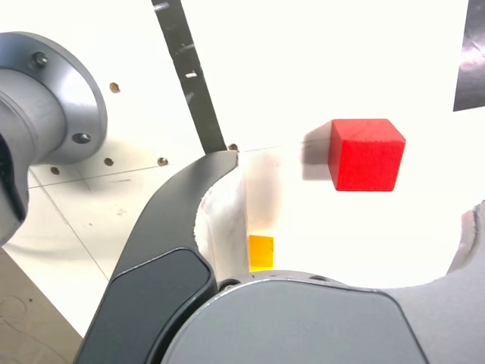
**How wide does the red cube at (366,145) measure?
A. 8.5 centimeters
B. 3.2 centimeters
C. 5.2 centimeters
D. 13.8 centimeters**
C

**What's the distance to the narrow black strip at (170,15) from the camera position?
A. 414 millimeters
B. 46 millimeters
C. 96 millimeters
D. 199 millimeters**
D

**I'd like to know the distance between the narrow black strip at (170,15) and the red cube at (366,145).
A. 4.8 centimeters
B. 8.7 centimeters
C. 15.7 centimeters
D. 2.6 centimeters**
C

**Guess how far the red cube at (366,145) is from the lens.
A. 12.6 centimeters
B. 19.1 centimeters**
B

